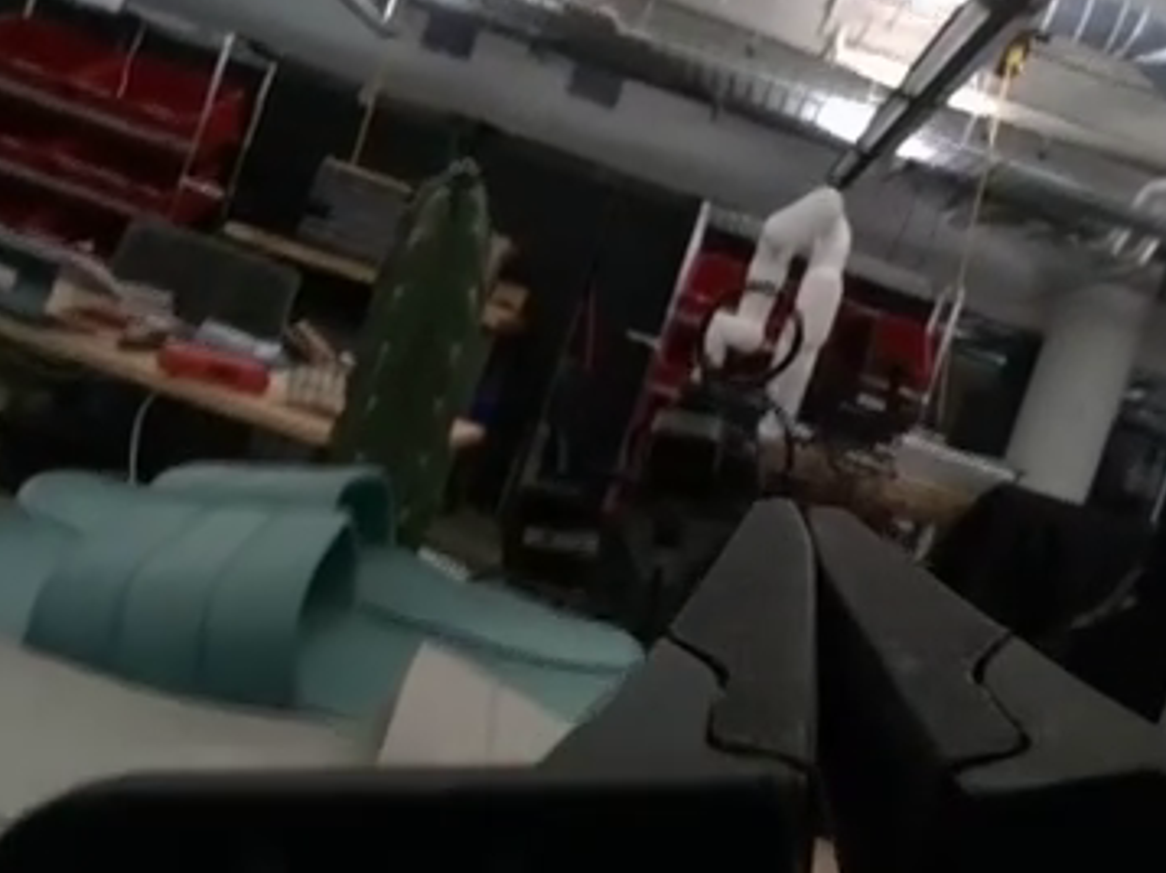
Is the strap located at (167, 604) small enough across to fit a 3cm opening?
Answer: No
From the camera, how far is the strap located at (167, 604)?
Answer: Its depth is about 31.1cm.
